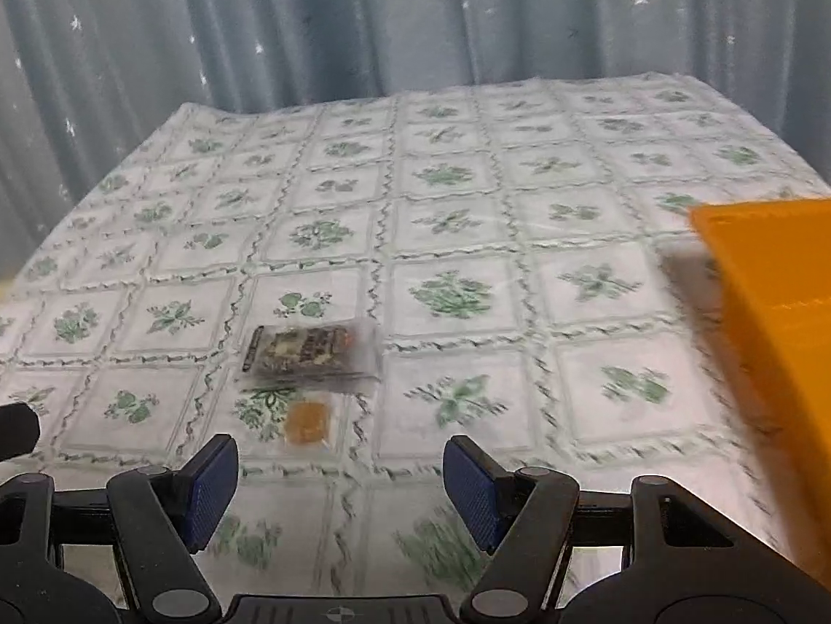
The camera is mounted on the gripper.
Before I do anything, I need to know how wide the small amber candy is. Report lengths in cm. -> 2.4
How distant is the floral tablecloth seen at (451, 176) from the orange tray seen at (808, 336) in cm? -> 33.0
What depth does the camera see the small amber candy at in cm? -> 28.6
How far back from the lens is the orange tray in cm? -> 24.6
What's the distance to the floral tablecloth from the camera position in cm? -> 47.8
